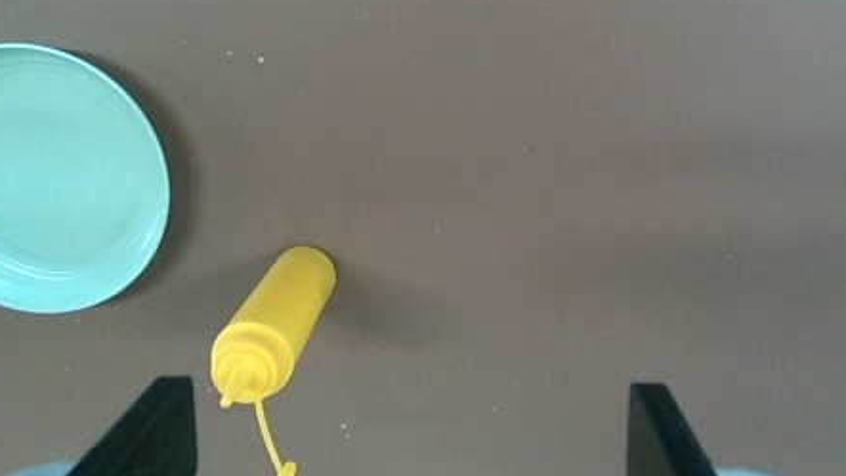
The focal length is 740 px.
Prompt: Teleop check — nudging the hand 100 millimetres forward, would it still be short of the yellow squeeze bottle? (yes/no)
Response: Yes.

Prompt: How far do the fingertips need to slide left or right to match up with the yellow squeeze bottle (millimetres)?
Response: Left by 103 millimetres.

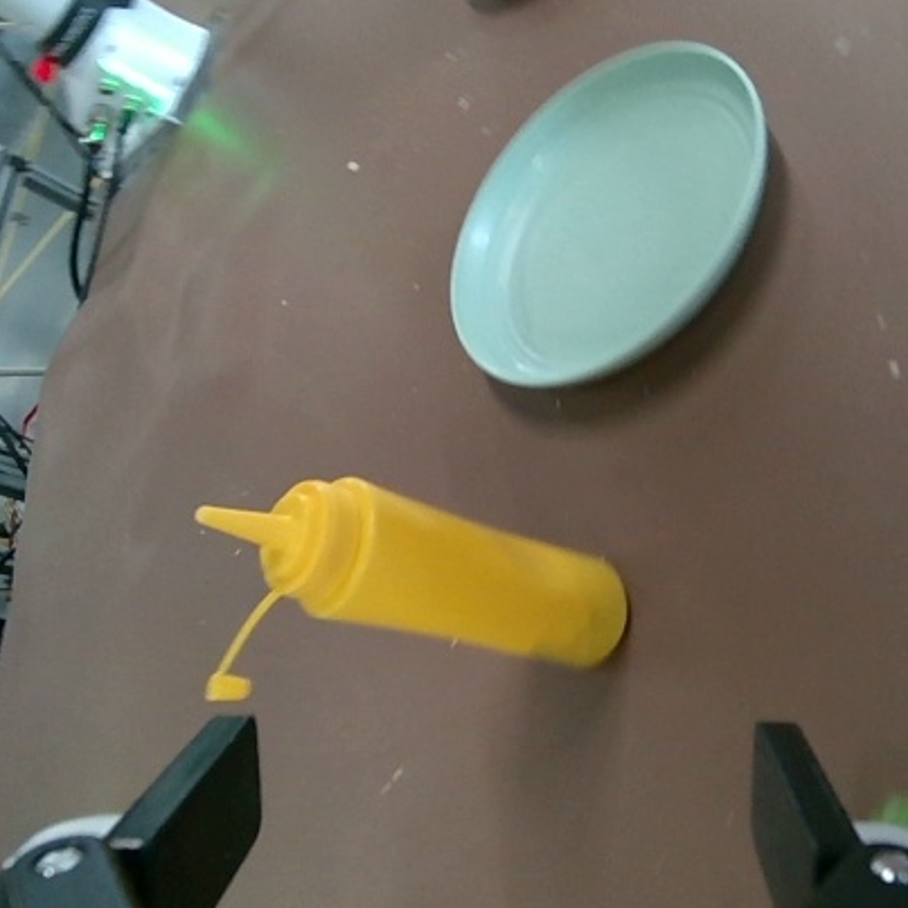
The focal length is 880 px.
Prompt: Teleop check — nudging the hand 500 millimetres forward, would it still be short of the mint-green plate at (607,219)? (yes/no)
Response: No.

Prompt: How far do the fingertips need to slide left or right to match up with the yellow squeeze bottle (millimetres)?
Response: Left by 49 millimetres.

